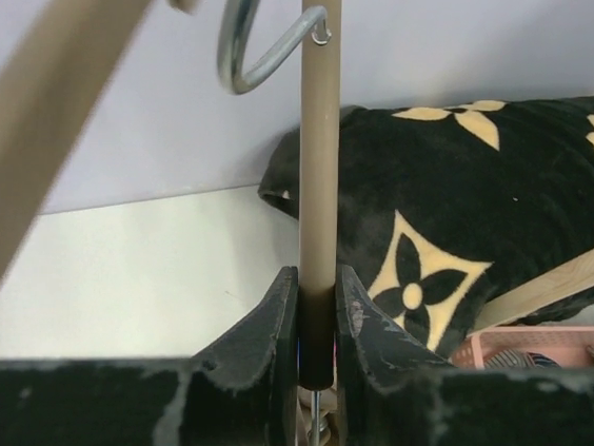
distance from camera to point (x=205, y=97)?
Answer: I'd say 0.49 metres.
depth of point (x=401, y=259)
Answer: About 0.44 metres.
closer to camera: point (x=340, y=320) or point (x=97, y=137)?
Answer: It's point (x=340, y=320).
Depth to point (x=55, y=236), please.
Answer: Looks like 0.58 metres.
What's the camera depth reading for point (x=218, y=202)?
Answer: About 0.64 metres.
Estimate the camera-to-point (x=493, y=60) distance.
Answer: It's roughly 0.56 metres from the lens.
